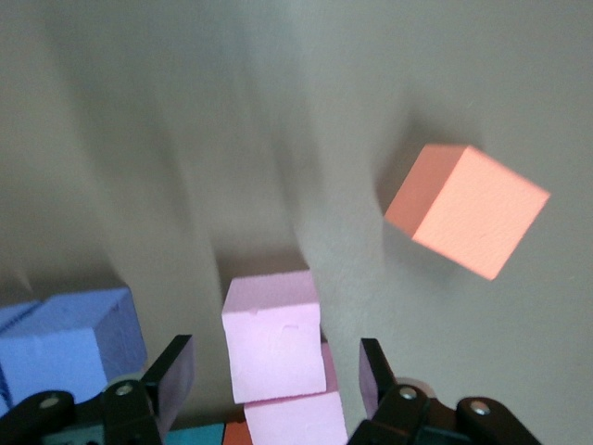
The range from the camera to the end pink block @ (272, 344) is 21 cm.
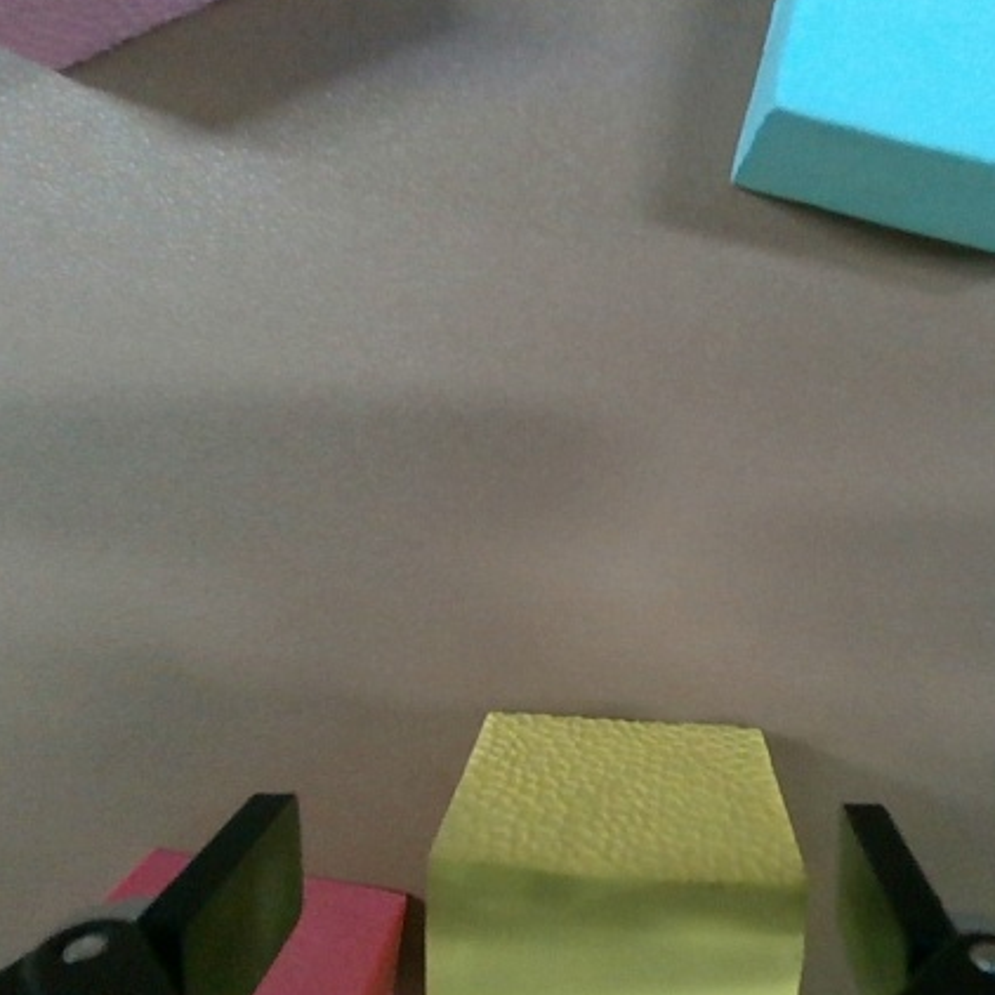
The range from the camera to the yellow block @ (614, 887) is 14 cm.
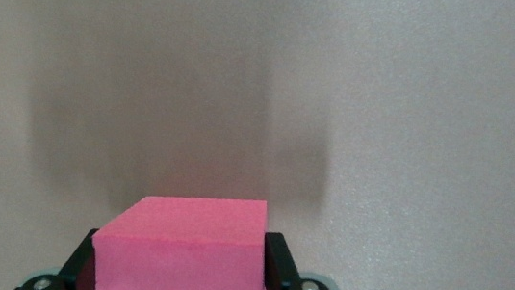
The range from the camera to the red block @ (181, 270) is 13 cm.
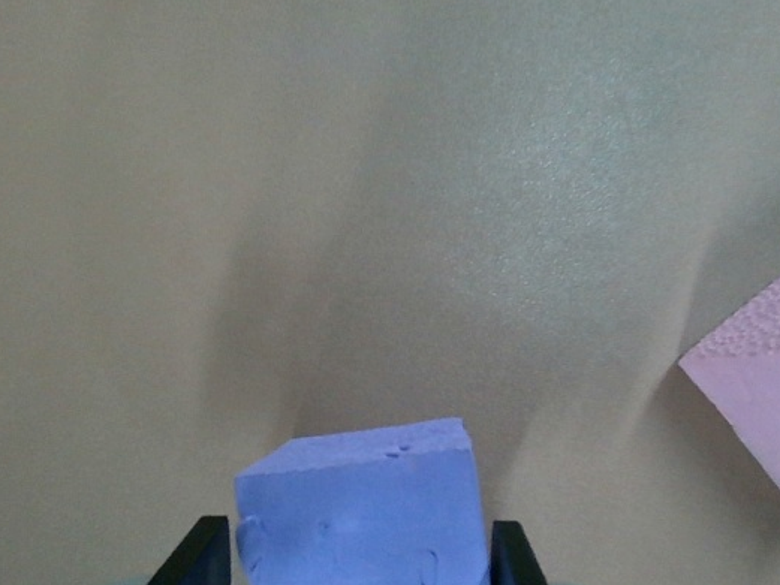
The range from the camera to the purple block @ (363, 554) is 14 cm.
